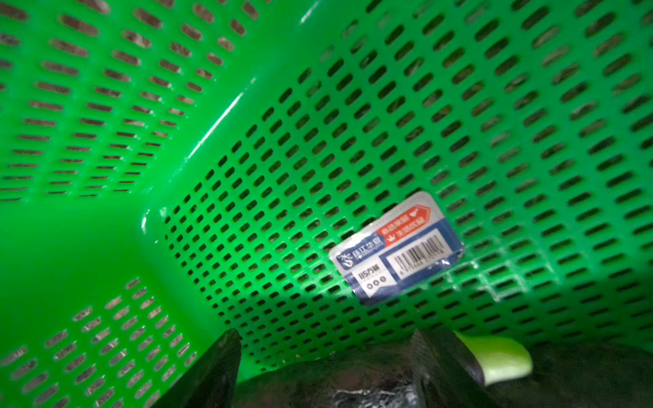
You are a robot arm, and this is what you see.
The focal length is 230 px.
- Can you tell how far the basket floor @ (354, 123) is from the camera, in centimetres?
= 10
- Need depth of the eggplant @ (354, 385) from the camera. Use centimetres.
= 10
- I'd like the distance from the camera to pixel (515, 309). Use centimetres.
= 10
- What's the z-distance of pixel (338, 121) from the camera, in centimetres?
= 10
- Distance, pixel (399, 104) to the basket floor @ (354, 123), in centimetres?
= 2
